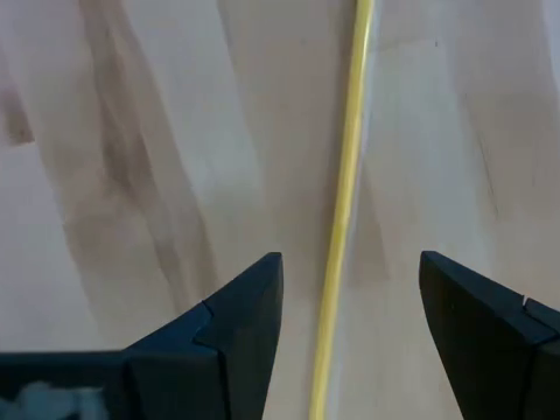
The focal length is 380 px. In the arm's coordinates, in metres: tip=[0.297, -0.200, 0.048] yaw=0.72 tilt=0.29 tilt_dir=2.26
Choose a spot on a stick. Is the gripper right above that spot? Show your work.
Stick: pixel (345, 186)
Spot straight below the gripper: (347, 242)
Offset right in the picture ≈ 0.000 m
Offset up in the picture ≈ 0.024 m
Picture right, in the arm's axes = (cos(yaw), sin(yaw)) = (cos(0.72), sin(0.72)) = (0.752, 0.659)
Picture up, in the arm's axes = (-sin(yaw), cos(yaw)) = (-0.659, 0.752)
Move = offset right × picture right + offset up × picture up = 0.000 × (0.752, 0.659) + 0.024 × (-0.659, 0.752) = (-0.016, 0.018) m
Target = tip + move = (0.297, -0.200) + (-0.016, 0.018) = (0.281, -0.182) m
Distance to move = √((-0.016)² + 0.018²) = 0.024 m
Lined up (within 0.02 m)? 0.024 ≥ 0.02, so no
